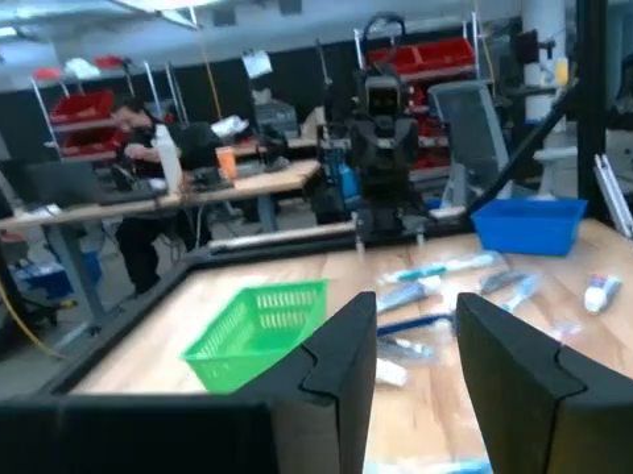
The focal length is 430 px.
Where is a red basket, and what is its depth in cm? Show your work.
Pixel: (87, 107)
Edges: (53, 111), (112, 103)
Apparent span = √((112 - 53)² + (111 - 103)²) = 60 px
Physical span ≈ 59.6 cm
Depth = focal length × physical span / apparent span = 430 × 59.6 / 60 = 427.1 cm
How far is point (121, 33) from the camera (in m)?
4.32
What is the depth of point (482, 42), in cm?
431.3
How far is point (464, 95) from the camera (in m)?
1.87
